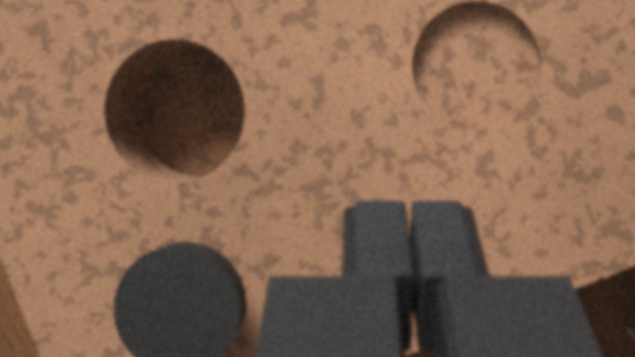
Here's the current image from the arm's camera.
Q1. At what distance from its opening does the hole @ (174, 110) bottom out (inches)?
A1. 1

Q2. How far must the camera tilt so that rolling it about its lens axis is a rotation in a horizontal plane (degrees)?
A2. 8

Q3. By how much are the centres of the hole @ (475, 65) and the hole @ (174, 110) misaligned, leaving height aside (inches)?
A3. 3

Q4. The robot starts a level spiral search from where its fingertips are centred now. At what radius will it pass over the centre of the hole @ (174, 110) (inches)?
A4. 3

